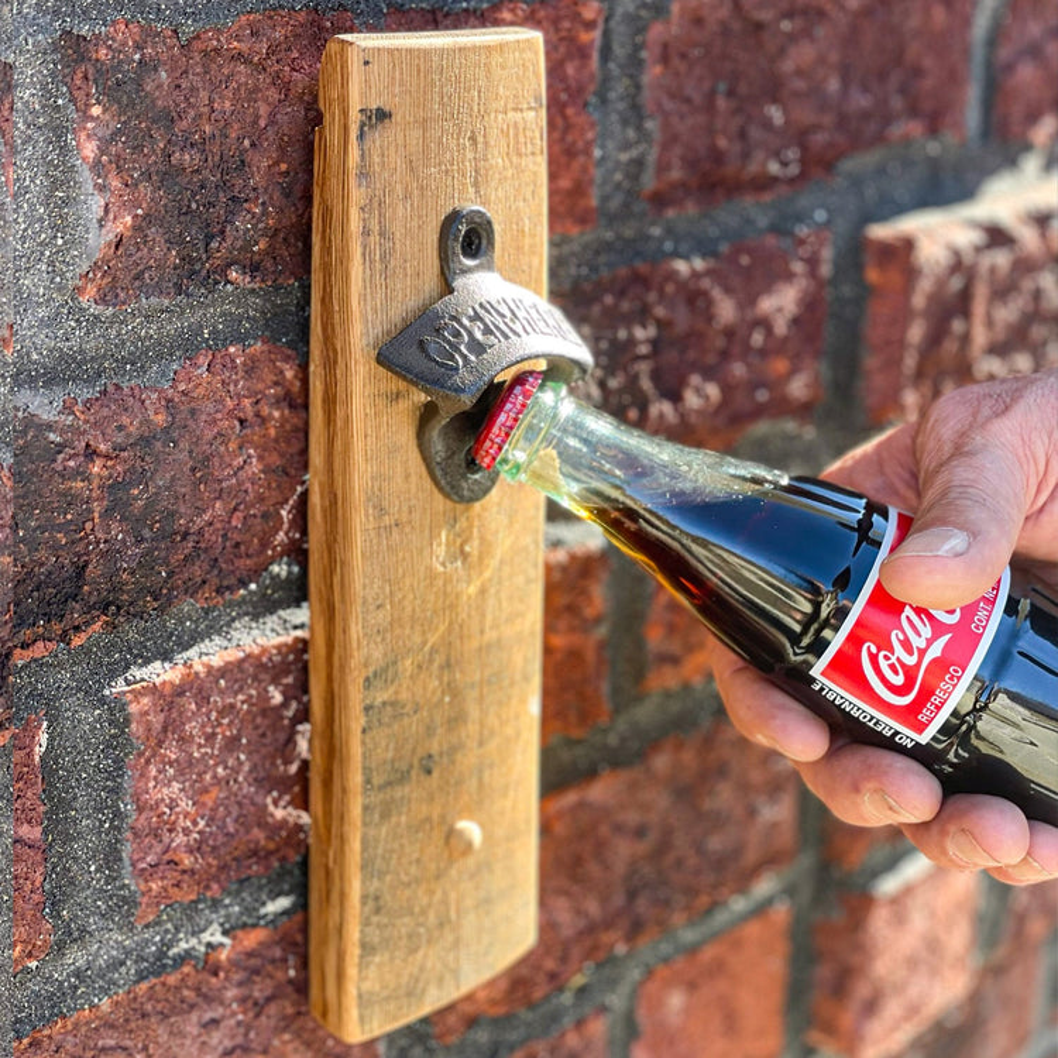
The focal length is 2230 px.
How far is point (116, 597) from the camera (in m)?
0.605
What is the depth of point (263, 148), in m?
0.607
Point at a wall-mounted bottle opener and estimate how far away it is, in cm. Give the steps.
Location: (408, 536)
Edges: (415, 1016), (436, 35)
Size in pixels = √((436 − 415)² + (1016 − 35)²) = 981 px
Physical size ≈ 28.0 cm
Distance from the camera = focal length × physical size / size in pixels = 2230 × 28.0 / 981 = 63.6 cm
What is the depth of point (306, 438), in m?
0.638
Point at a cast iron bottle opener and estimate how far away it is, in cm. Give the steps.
Location: (476, 350)
Edges: (450, 497), (487, 212)
Size in pixels = √((487 − 450)² + (497 − 212)²) = 287 px
Physical size ≈ 8.0 cm
Distance from the camera = focal length × physical size / size in pixels = 2230 × 8.0 / 287 = 62.2 cm
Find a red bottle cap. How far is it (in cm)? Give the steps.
Location: (505, 418)
Edges: (478, 464), (532, 371)
Size in pixels = √((532 − 478)² + (464 − 371)²) = 108 px
Physical size ≈ 3.0 cm
Distance from the camera = focal length × physical size / size in pixels = 2230 × 3.0 / 108 = 61.9 cm
